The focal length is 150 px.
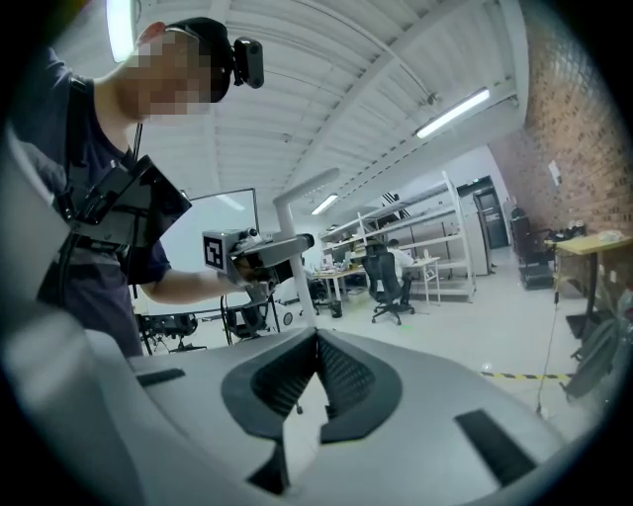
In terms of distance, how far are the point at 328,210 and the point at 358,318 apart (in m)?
3.593

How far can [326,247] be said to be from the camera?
447.4cm

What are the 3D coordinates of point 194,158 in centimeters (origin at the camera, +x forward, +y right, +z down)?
(172.9, -187.6, -143.9)

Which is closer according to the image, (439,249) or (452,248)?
(452,248)

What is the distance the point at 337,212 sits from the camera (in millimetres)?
4828

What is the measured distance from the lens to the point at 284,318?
5.902 ft

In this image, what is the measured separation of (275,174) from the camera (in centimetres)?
277.1

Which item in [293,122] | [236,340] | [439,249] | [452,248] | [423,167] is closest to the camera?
[293,122]

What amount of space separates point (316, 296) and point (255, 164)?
106.88 inches

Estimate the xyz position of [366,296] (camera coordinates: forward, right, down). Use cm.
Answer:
(311.9, 113.6, 101.9)

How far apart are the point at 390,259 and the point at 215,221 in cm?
193.1

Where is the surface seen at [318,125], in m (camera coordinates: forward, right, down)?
(1.748, 0.059, -1.782)

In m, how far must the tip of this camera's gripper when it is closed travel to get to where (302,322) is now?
2.724

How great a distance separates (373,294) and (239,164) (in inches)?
118.86

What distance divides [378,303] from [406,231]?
2386 millimetres

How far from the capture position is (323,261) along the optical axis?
14.469ft

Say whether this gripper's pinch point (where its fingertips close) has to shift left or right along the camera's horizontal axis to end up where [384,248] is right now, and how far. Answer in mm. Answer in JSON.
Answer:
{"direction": "right", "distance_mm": 924}

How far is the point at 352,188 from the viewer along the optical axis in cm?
359.4

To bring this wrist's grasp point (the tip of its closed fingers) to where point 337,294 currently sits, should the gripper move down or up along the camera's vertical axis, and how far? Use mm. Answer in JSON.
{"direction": "down", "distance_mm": 779}

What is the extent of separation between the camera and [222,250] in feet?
0.701

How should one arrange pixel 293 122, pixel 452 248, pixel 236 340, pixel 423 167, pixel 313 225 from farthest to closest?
pixel 313 225 > pixel 452 248 > pixel 423 167 > pixel 236 340 > pixel 293 122

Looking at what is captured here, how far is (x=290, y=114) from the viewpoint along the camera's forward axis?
4.887 ft

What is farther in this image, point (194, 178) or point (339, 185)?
point (339, 185)

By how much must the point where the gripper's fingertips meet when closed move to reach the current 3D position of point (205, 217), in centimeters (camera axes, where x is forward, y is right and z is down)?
(89.2, -84.4, -30.9)

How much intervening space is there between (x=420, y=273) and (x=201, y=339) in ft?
16.165

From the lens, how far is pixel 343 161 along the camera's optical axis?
2.713 meters

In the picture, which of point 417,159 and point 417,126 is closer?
point 417,126
